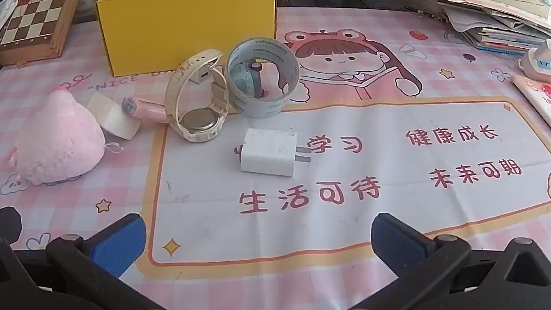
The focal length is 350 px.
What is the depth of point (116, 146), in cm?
36.5
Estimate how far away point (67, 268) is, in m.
0.070
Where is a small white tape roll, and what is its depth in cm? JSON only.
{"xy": [114, 115], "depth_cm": 33.7}
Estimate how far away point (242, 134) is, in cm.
37.8
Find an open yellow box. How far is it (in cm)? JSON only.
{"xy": [189, 18], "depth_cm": 43.5}
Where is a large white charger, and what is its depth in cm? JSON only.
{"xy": [269, 152], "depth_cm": 32.1}
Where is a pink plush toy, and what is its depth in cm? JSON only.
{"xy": [56, 145], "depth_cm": 28.4}
